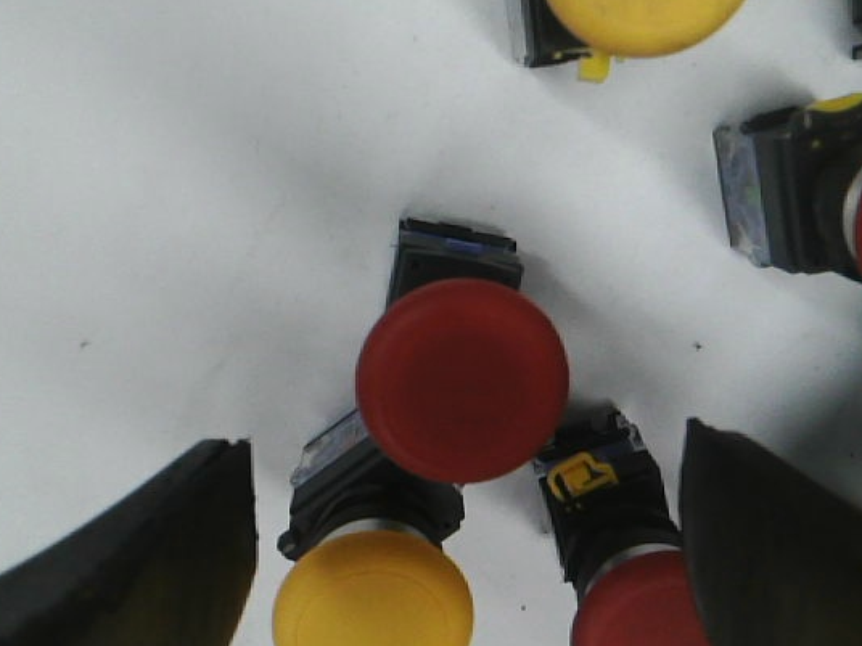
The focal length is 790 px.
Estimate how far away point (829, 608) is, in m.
0.08
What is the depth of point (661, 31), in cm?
12.9
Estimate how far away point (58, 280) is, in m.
0.20
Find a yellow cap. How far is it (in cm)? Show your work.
Pixel: (373, 606)
Opposite edges: (274, 620), (472, 620)
Apparent size = 472 - 274 = 198 px
Real size ~ 3.7 cm
Distance = focal length * real size / apparent size = 790 * 3.7 / 198 = 14.8 cm
